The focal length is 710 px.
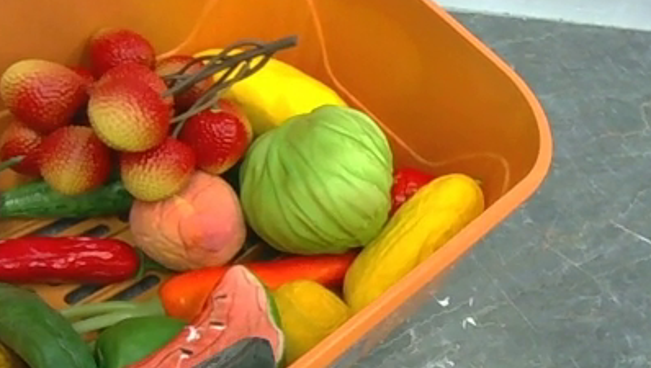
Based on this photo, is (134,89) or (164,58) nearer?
(134,89)

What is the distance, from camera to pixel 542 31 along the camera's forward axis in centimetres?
80.1

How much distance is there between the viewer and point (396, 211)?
466 millimetres

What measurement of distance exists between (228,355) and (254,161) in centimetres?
31.8

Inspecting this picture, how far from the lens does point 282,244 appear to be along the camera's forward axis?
444 millimetres

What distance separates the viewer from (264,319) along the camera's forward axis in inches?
14.56

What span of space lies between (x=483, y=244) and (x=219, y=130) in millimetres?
247

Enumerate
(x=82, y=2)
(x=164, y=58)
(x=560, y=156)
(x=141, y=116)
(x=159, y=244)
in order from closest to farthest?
(x=141, y=116), (x=159, y=244), (x=82, y=2), (x=164, y=58), (x=560, y=156)

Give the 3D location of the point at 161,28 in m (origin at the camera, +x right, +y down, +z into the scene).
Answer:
(-0.104, -0.101, 0.518)

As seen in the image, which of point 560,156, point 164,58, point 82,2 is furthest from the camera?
point 560,156

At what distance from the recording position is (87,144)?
428mm

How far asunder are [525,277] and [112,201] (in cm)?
30.9

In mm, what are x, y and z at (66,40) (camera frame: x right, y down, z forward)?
(-148, -83, 471)

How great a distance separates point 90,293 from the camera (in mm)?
457

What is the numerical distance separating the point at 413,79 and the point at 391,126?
0.046 meters

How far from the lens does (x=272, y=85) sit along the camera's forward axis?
0.512 m

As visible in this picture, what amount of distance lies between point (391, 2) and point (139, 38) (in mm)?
159

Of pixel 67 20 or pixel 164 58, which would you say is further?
pixel 164 58

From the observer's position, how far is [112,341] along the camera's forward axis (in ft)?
1.191

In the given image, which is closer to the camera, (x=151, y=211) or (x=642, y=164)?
(x=151, y=211)

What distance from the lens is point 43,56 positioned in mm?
469

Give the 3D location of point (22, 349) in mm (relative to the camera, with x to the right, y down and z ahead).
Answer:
(-139, 79, 363)

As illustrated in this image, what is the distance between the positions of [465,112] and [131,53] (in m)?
0.208
